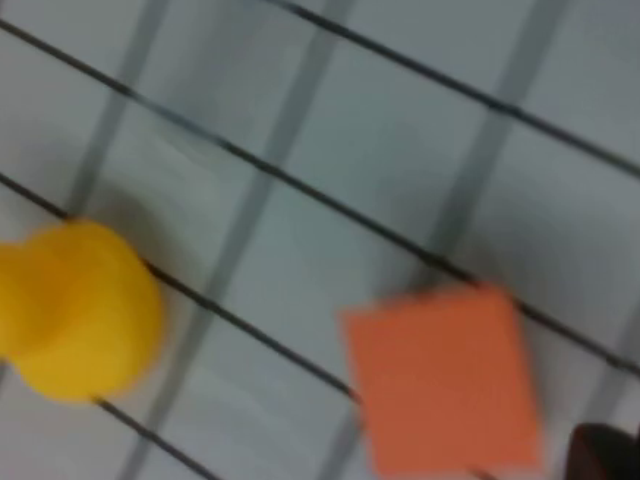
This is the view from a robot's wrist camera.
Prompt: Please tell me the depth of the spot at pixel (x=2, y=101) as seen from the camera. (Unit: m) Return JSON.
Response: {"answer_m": 0.271}

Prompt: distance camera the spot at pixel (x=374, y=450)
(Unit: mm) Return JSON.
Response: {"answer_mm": 200}

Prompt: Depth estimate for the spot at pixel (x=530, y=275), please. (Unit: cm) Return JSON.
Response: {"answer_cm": 22.8}

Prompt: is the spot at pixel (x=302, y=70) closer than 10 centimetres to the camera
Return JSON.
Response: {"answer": false}

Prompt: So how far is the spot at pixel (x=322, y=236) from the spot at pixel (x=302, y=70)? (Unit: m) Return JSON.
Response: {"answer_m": 0.047}

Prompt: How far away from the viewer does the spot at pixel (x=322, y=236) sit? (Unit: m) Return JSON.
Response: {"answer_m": 0.243}

